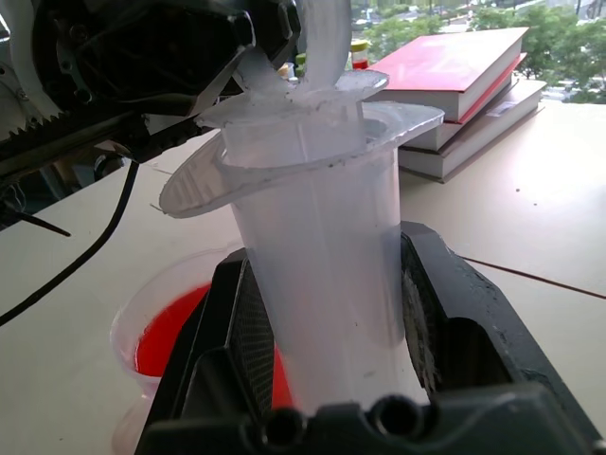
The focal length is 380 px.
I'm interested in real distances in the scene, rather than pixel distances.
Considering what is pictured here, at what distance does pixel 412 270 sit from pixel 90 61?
9.9 centimetres

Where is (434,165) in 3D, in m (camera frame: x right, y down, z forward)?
(0.160, -0.073, 0.443)

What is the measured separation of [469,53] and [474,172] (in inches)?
6.97

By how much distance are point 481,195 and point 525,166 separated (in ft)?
0.28

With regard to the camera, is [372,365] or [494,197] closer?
[372,365]

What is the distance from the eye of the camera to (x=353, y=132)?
68 mm

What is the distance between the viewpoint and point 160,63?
89 mm

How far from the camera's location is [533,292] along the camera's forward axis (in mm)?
285

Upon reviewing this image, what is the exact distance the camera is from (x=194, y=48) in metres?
0.08

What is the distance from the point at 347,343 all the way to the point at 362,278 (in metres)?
0.02

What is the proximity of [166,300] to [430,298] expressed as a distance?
0.670 feet

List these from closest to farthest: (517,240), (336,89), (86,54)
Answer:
(336,89) < (86,54) < (517,240)

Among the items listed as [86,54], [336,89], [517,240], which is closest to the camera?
[336,89]

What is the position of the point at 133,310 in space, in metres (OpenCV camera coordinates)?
(-0.097, 0.049, 0.220)

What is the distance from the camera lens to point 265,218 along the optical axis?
0.07 m

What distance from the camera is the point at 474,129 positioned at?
0.48 metres

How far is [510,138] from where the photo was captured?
1.637 feet

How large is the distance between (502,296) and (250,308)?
0.156ft

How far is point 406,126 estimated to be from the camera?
0.238 feet

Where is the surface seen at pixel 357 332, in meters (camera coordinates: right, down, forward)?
(0.013, 0.023, 0.084)

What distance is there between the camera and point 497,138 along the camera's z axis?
0.51 metres

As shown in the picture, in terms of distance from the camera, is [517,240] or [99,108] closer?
[99,108]

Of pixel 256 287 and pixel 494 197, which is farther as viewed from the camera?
pixel 494 197
